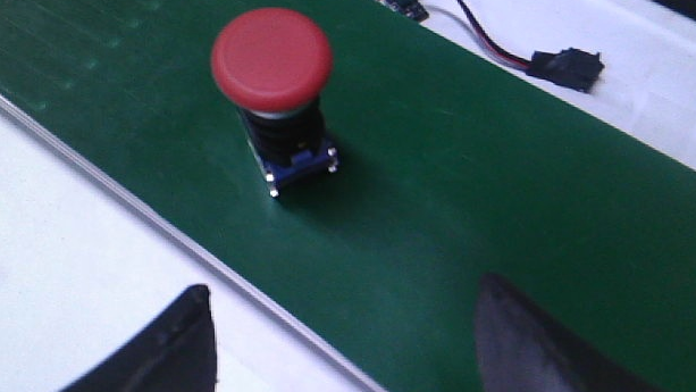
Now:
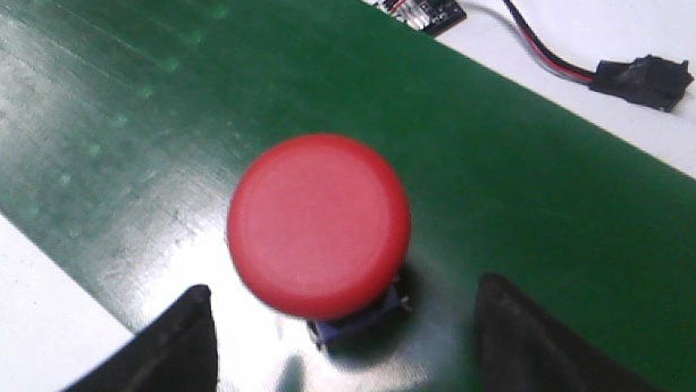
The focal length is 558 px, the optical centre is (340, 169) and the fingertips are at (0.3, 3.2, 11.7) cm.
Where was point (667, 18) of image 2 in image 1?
[585, 23]
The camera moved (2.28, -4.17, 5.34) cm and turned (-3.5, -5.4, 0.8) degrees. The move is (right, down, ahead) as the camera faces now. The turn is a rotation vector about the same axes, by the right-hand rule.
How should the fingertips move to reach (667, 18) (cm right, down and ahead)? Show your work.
Match in image 1: (585, 23)
Lens distortion: small
Without the rotation = (585, 23) rotated by (3.5, 5.4, -0.8) degrees = (654, -26)
Parallax in y = -26 − 18 = -44 px
Pixels from centre = -26 − 169 = -195 px
Depth = (focal length × move down − pixels from centre × move ahead) ÷ parallax = (558 × (-4.17) − (-195) × 5.34) ÷ (-44) = (-2326.86 − (-1041.3)) ÷ (-44) = -1285.56 ÷ (-44) = 29.2 cm
Right of the camera ≈ 16.9 cm
Down from the camera ≈ -7.8 cm
Offset = (right, down, depth) − fingertips = (16.9, -7.8, 29.2) − (0.3, 3.2, 11.7) = (16.6, -11.0, 17.5) cm
Would closing now pinch that exact spot? no
